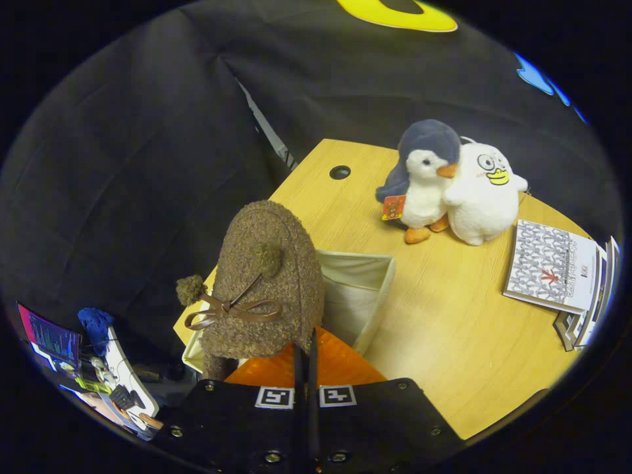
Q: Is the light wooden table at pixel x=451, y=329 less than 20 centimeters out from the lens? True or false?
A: False.
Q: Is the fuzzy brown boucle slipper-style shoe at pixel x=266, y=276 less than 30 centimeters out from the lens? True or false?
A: True.
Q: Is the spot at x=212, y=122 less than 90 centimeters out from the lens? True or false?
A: True.
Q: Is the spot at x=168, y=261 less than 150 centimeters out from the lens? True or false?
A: True.
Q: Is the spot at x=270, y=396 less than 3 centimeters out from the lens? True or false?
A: False.
